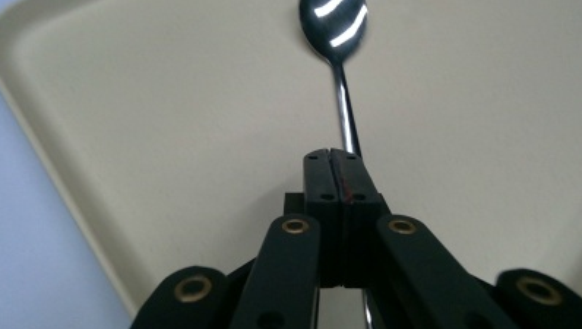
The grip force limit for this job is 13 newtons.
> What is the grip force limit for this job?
The grip force limit is 13 newtons.
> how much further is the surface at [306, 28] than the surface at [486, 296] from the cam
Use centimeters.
about 11.3 centimeters
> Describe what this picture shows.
A black gripper is over a shiny metal spoon lying on a cream-coloured tray, with a pale blue surface at the left.
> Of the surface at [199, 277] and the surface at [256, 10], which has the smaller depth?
the surface at [199, 277]
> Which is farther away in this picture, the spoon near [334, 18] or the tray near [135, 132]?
the spoon
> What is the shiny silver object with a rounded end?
A metal spoon
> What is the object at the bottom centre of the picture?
A black gripper
